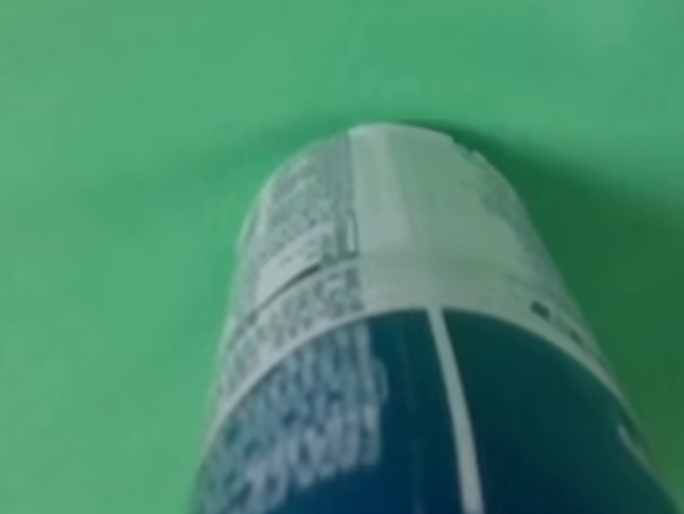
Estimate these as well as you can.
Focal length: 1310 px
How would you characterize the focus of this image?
Blurry and soft
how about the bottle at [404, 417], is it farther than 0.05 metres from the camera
yes
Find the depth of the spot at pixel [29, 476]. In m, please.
0.255 metres
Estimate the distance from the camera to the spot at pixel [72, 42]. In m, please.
0.234 metres
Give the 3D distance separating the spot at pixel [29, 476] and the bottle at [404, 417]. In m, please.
0.169 metres
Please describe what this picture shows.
The picture shows a close view of a rounded container with a white and dark blue printed label, set against a plain green surface.
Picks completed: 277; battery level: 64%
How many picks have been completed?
277 picks
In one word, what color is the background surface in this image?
Green
